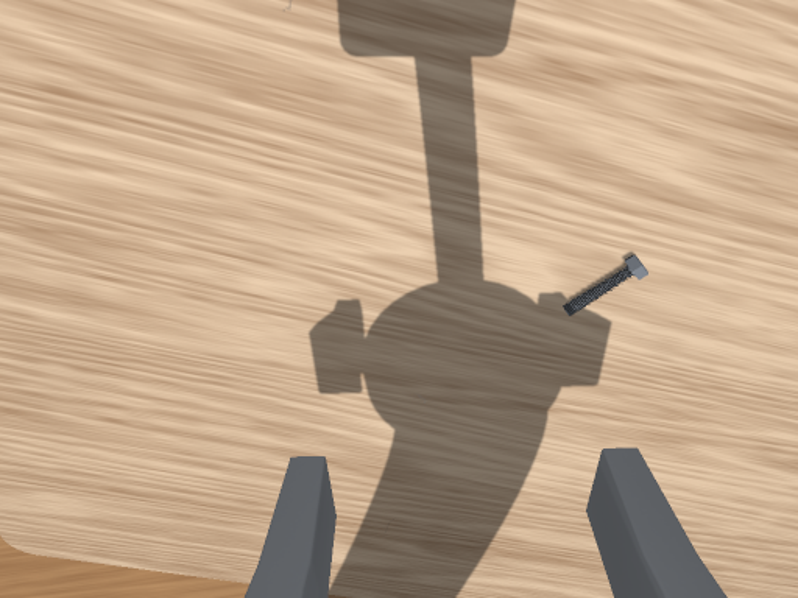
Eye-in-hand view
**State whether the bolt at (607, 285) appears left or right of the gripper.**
right

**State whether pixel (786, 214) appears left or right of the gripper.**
right

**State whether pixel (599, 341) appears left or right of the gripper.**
right

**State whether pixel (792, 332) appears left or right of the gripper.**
right

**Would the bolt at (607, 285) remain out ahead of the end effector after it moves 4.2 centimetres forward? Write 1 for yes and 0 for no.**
1

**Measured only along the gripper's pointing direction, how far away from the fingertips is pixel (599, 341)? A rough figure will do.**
approximately 8 centimetres

